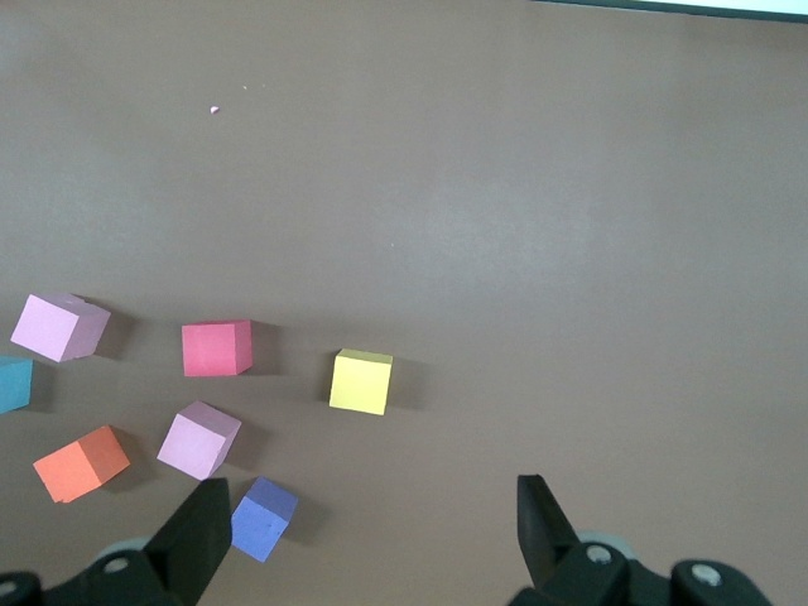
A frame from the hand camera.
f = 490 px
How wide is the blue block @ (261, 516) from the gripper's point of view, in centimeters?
approximately 5.9 centimeters
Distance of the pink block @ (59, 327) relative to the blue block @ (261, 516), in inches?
approximately 12.4 inches
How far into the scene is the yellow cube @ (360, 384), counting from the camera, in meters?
approximately 0.554 meters
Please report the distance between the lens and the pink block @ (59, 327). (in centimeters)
approximately 54.6 centimeters
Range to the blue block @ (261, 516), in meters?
approximately 0.563 meters
